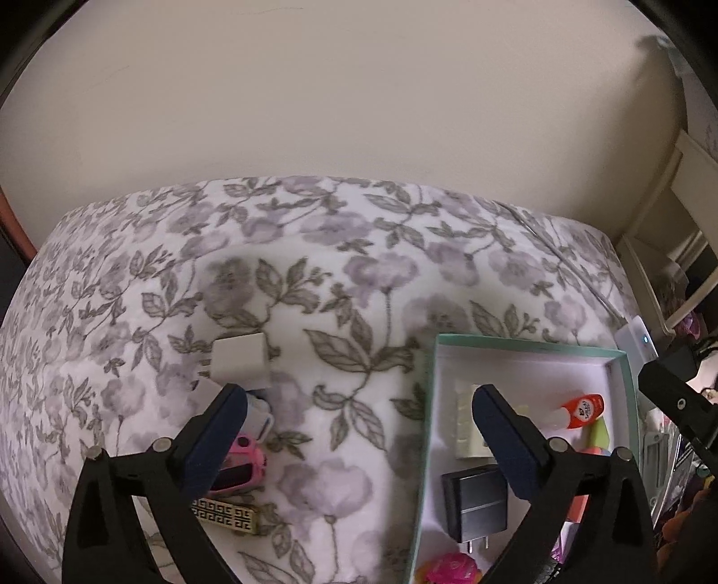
Between the spot at <394, 441> and the spot at <266, 283>, the nearer to the camera turns out to be the spot at <394, 441>.
In this image, the depth of the spot at <542, 217> is roughly 327 mm.
The range from the camera to the spot at <141, 411> is 181 mm.
